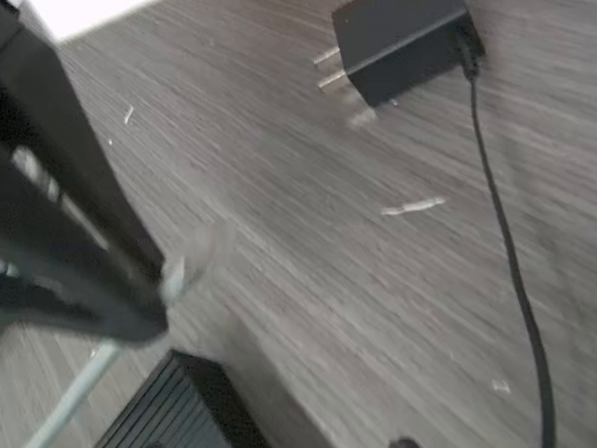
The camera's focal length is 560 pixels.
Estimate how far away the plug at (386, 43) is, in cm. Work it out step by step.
Actual size ~ 4.9 cm
Opposite edges: (341, 64), (467, 8)
Size in the image = sqrt((467 - 341)**2 + (64 - 8)**2) = 138 px
Distance = focal length * actual size / size in the image = 560 * 4.9 / 138 = 19.9 cm
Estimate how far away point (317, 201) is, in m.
0.226
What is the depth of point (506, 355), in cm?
16.4
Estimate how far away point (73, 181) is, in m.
0.143
